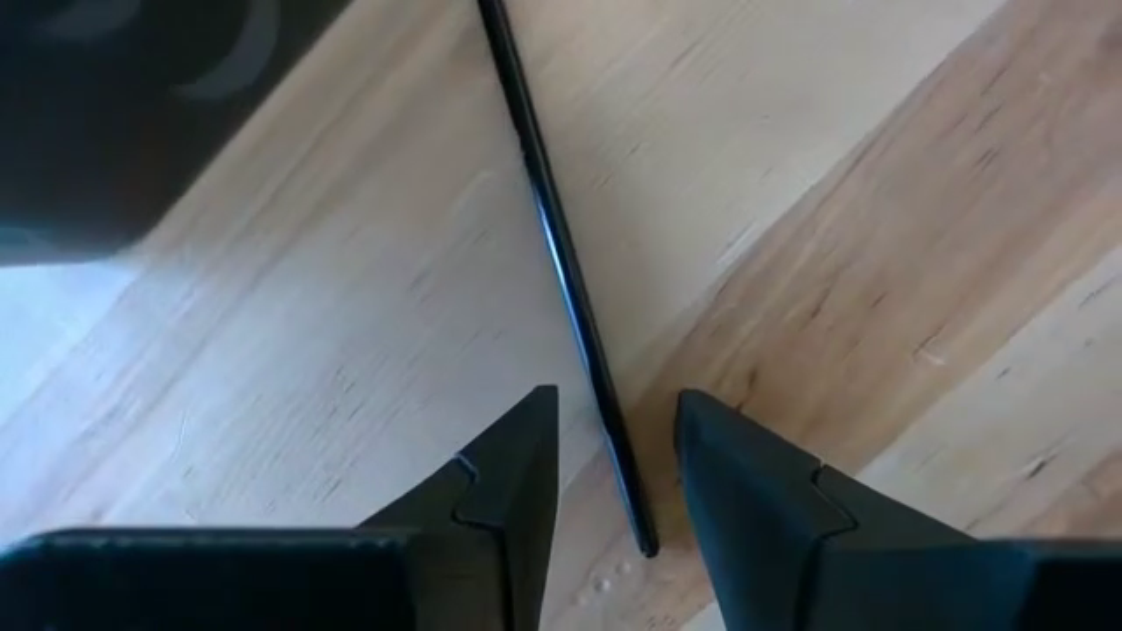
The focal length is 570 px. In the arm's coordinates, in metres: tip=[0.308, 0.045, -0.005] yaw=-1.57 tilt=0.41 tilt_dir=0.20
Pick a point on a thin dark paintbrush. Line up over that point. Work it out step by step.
Thin dark paintbrush: at (565, 283)
Spot straight below the gripper: (617, 418)
Offset right in the picture ≈ -0.009 m
Offset up in the picture ≈ 0.026 m
Picture right, in the arm's axes = (cos(yaw), sin(yaw)) = (cos(-1.57), sin(-1.57)) = (0.001, -1.000)
Picture up, in the arm's axes = (-sin(yaw), cos(yaw)) = (1.000, 0.001)
Move = offset right × picture right + offset up × picture up = -0.009 × (0.001, -1.000) + 0.026 × (1.000, 0.001) = (0.026, 0.009) m
Target = tip + move = (0.308, 0.045) + (0.026, 0.009) = (0.334, 0.054) m
Distance to move = √(0.026² + 0.009²) = 0.028 m
Lined up before the move (within 0.02 m)? 0.028 ≥ 0.02, so no
